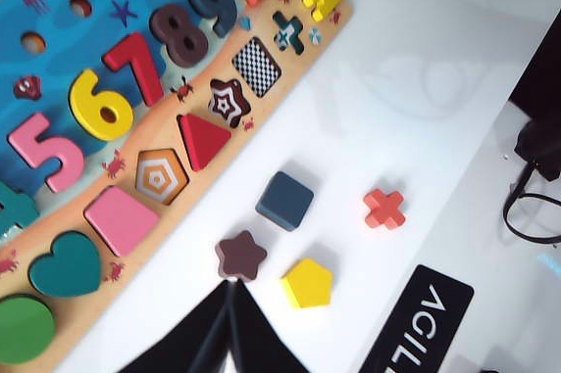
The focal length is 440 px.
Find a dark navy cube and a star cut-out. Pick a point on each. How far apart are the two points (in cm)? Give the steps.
Dark navy cube: at (284, 201), depth ~ 31.0 cm
Star cut-out: at (239, 254), depth ~ 29.1 cm
Offset in the image plane ~ 4.8 cm
Depth offset = 31.0 - 29.1 = 1.9 cm
Distance = sqrt(offset in the image plane**2 + depth offset**2) = sqrt(4.8**2 + 1.9**2) = 5.2 cm
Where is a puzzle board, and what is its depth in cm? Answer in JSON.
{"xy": [106, 209], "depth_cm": 25.4}
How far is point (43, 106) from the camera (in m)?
0.244
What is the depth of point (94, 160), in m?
0.258
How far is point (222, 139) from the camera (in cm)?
29.8
